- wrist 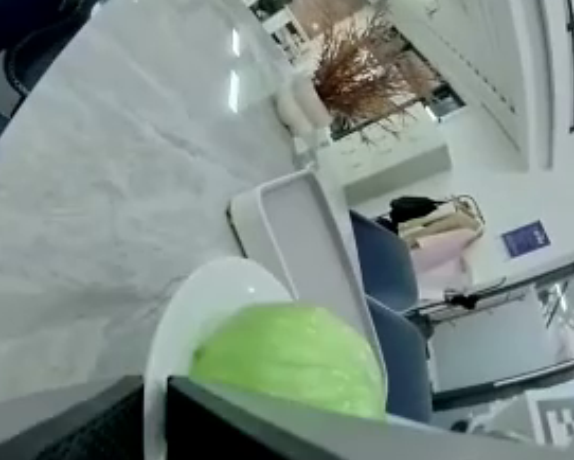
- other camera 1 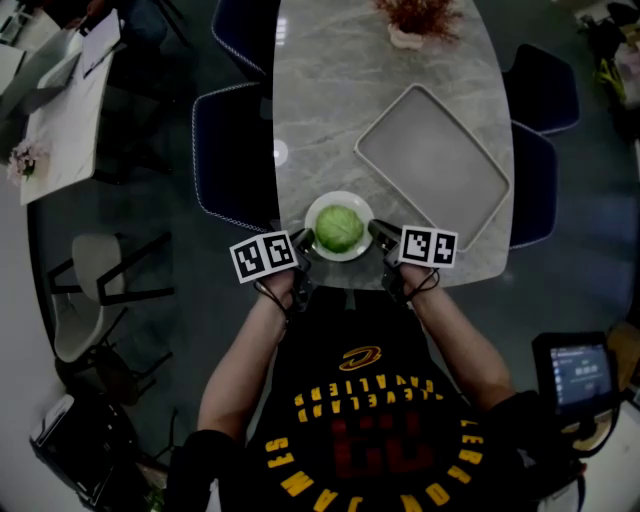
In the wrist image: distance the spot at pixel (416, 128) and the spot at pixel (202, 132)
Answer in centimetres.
429.2
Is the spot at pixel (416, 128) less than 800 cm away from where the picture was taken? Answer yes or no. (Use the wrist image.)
yes
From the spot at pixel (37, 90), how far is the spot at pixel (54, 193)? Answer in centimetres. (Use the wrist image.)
7.2
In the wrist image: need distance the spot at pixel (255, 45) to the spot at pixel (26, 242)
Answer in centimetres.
72.4
